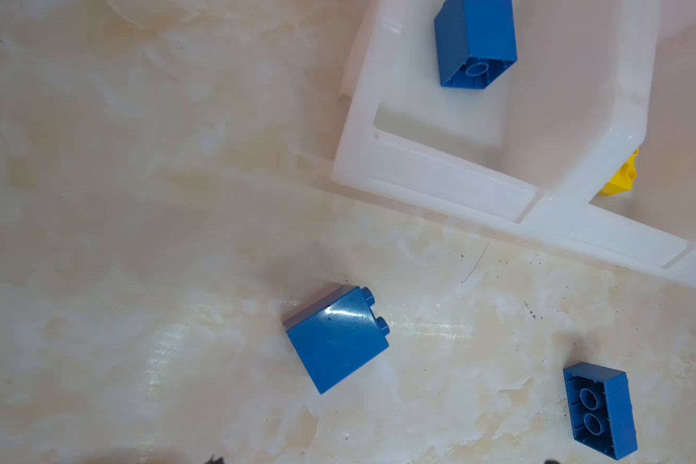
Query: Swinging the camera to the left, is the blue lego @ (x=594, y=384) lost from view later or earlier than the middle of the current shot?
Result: Earlier.
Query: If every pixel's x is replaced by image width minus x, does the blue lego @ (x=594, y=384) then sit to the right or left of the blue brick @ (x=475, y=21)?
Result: Left.
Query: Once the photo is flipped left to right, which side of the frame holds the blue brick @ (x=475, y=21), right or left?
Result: Left.
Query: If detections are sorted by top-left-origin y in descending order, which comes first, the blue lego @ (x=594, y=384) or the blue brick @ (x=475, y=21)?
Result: The blue lego.
